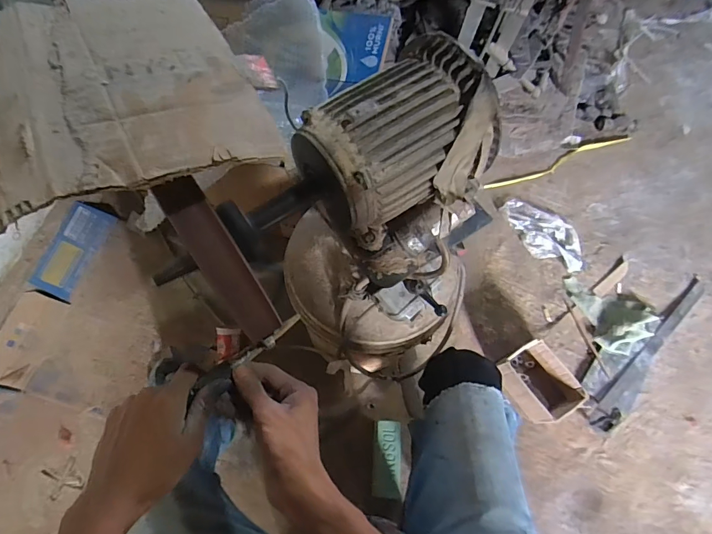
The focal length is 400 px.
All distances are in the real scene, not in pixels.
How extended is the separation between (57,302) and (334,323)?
32.14 inches

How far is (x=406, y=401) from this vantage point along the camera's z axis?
975mm

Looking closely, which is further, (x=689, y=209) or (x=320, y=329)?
(x=689, y=209)

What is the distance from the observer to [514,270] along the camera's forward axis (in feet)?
3.720

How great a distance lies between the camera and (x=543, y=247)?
3.766 feet

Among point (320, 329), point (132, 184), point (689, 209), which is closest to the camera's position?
point (132, 184)

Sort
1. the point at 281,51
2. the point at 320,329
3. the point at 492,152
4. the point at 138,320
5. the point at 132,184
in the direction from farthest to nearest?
the point at 138,320 > the point at 281,51 > the point at 320,329 > the point at 492,152 > the point at 132,184

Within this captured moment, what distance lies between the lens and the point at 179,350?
39.02 inches

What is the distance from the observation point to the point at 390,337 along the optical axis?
0.644 metres

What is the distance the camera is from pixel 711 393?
1062 mm

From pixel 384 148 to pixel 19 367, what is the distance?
107.7cm

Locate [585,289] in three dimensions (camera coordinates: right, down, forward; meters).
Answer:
(0.602, 0.059, 1.122)

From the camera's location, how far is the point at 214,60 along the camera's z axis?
30.2 centimetres

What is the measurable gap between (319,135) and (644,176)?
1258 mm

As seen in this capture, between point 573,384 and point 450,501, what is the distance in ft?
1.826

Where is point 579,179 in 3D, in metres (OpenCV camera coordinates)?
(0.658, -0.263, 1.262)

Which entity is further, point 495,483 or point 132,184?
point 495,483

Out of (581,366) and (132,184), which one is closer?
(132,184)

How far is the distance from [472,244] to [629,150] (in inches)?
23.78

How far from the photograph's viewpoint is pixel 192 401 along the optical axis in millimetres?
345

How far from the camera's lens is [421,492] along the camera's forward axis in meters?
0.551

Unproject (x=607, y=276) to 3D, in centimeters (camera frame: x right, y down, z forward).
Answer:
(66.7, 2.4, 114.1)

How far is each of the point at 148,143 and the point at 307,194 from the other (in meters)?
0.167
